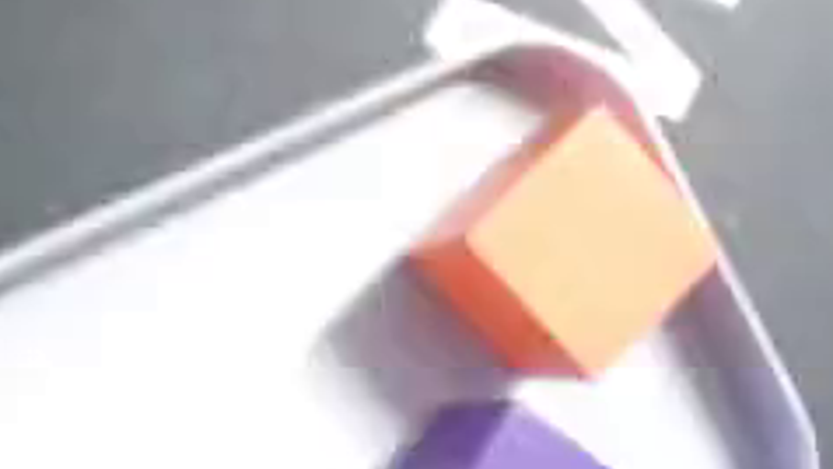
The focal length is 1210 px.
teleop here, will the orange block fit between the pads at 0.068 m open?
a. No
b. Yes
b
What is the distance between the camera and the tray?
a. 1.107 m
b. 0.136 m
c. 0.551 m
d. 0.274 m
b
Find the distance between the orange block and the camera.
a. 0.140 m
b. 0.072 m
a
